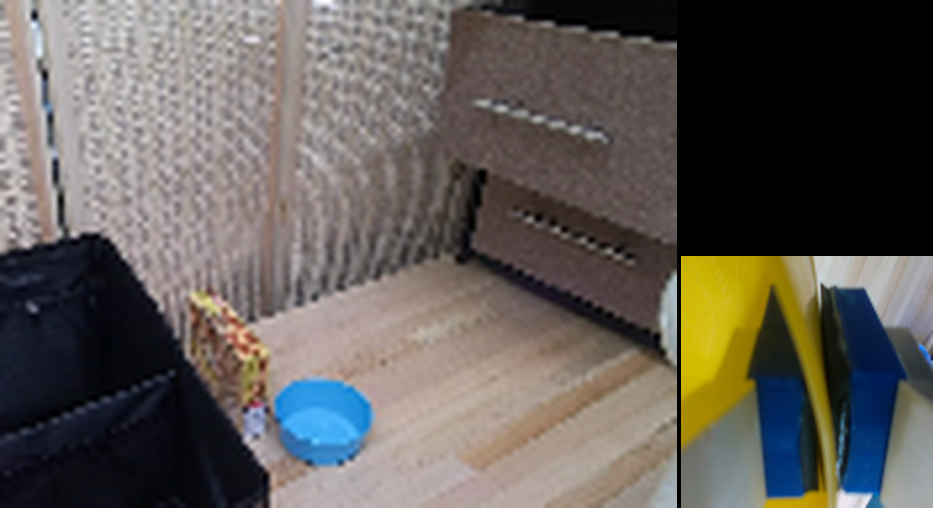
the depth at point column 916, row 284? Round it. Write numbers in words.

Sixty-one centimetres

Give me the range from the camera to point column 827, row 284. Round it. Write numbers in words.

Fifty-nine centimetres

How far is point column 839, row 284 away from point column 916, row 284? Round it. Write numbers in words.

Nineteen centimetres

